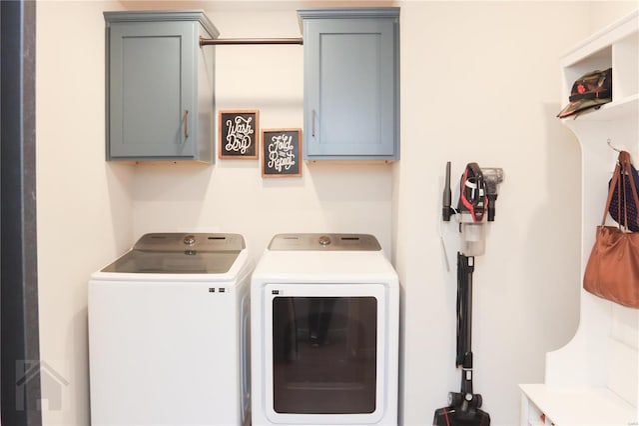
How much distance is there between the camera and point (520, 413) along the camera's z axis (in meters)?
1.77

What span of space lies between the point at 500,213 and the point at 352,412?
1.19 meters

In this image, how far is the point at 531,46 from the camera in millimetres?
1872

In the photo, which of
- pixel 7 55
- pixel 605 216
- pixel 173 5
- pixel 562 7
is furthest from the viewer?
pixel 173 5

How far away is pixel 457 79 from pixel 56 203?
6.38 ft

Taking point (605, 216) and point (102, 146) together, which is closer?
point (605, 216)

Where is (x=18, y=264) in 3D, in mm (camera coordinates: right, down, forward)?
(-716, 122, 940)

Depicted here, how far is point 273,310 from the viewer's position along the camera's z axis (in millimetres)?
1858

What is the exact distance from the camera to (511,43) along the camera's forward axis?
1.87 metres

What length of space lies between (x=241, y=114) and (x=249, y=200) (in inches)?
21.1

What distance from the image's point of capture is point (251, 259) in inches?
97.3

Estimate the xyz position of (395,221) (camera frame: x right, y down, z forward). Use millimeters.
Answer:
(445, 49, 2303)

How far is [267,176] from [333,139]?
1.79 ft

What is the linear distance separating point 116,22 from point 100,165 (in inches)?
31.2

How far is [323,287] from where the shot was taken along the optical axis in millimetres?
1837

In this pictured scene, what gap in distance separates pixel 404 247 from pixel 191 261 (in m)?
1.12

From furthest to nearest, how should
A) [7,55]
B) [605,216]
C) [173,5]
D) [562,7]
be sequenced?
1. [173,5]
2. [562,7]
3. [605,216]
4. [7,55]

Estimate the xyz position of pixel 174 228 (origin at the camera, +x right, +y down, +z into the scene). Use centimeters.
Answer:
(-92, 10, 251)

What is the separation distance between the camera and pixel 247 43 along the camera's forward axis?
221 cm

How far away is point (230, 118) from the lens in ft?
8.11

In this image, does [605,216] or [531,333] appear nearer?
[605,216]

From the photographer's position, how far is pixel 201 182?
8.20 feet

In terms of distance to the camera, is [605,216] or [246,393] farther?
[246,393]
